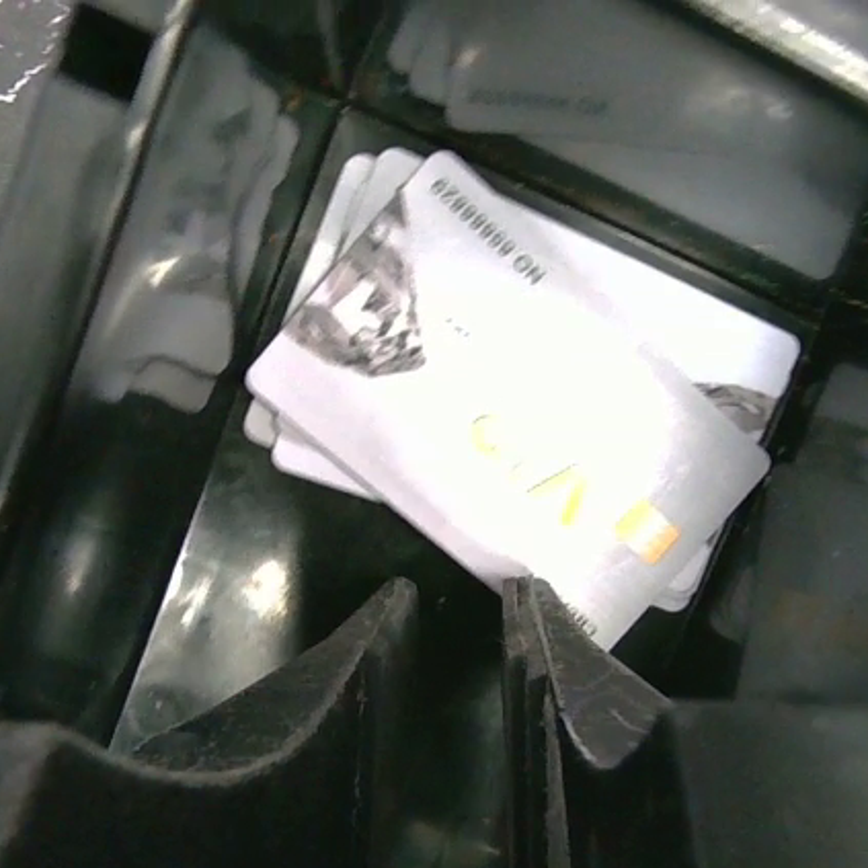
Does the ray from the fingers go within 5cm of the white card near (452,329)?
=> yes
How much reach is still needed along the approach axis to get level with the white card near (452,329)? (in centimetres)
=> 3.3
